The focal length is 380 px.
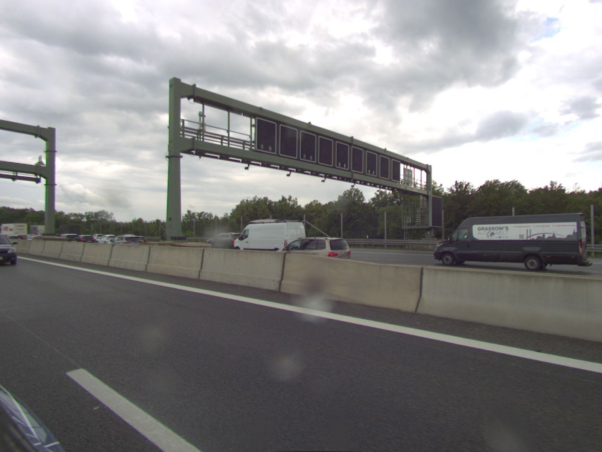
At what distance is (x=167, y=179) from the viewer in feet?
57.8

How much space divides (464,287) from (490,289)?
391 mm

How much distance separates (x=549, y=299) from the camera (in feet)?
17.0

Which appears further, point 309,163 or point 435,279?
point 309,163

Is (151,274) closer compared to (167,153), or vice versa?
(151,274)

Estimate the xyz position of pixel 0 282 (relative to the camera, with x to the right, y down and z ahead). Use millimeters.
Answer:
(-8808, 1603, 11491)

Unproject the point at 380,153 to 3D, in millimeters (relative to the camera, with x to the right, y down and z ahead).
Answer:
(6478, -5779, 30350)

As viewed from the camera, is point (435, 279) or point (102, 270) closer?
point (435, 279)

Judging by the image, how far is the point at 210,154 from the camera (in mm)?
19136

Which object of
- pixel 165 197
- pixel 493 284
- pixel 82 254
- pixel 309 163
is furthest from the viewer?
pixel 309 163

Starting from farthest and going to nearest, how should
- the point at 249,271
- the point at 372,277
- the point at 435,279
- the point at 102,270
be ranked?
the point at 102,270, the point at 249,271, the point at 372,277, the point at 435,279

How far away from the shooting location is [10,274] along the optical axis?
45.7 ft

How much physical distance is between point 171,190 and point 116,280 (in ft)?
21.1

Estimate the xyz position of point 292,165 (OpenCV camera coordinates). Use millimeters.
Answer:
(-514, -3552, 22933)

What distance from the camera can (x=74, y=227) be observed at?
77048 millimetres

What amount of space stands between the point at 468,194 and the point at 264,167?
2118 inches

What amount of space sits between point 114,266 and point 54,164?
838 inches

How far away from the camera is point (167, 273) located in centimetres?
1254

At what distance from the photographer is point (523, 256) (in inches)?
686

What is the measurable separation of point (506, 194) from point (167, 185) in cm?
5936

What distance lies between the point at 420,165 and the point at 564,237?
20272 millimetres

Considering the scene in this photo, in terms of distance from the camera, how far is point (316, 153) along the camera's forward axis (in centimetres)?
2456

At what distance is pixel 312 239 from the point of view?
1740 centimetres
